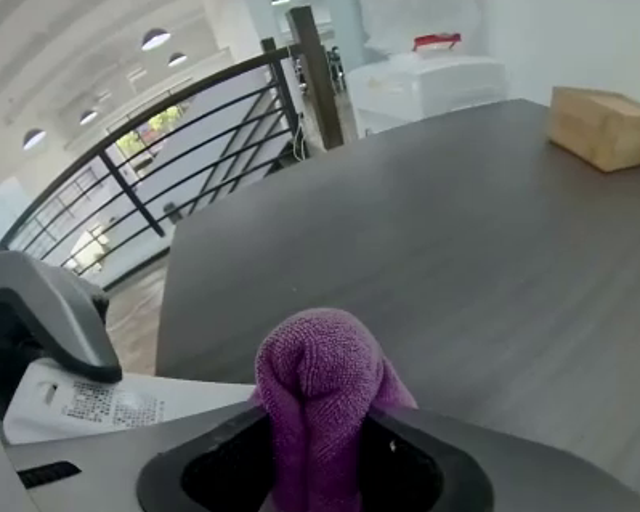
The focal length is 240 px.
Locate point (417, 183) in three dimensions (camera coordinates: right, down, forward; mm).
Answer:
(109, -82, 259)

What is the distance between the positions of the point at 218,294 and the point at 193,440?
17.2 centimetres

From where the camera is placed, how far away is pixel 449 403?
0.106m

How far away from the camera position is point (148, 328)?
1.401m

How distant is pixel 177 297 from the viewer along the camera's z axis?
23.0 centimetres

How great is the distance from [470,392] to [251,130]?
289.8cm

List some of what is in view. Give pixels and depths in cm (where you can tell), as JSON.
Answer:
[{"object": "cardboard box", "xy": [610, 125]}, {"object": "black railing", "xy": [162, 146]}, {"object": "bunched purple cloth", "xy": [320, 414], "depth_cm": 7.3}]

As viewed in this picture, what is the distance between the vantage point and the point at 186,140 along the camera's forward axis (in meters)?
2.210

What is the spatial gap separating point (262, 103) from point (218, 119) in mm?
517

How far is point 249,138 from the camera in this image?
249.3 centimetres

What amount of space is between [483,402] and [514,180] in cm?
24.1

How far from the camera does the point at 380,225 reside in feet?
0.732

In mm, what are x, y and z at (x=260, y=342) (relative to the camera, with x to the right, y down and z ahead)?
(-43, 63, 165)

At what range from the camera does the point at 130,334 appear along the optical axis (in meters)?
1.409

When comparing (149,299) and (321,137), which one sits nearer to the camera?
(149,299)

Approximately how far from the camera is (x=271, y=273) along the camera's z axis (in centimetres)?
21.6

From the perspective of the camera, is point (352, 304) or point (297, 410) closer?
point (297, 410)

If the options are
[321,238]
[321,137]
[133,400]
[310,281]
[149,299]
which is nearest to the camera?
[133,400]
